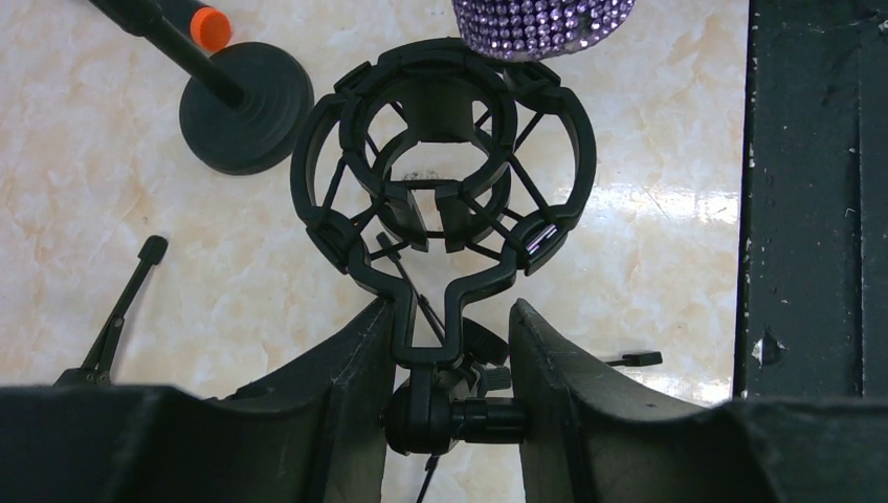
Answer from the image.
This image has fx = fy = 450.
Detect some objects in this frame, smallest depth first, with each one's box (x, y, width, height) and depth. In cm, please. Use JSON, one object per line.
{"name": "purple rhinestone microphone", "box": [452, 0, 183, 61], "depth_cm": 8.5}
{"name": "black tripod", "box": [54, 236, 114, 150], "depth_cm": 31.6}
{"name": "black round-base stand", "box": [90, 0, 224, 175], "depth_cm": 34.6}

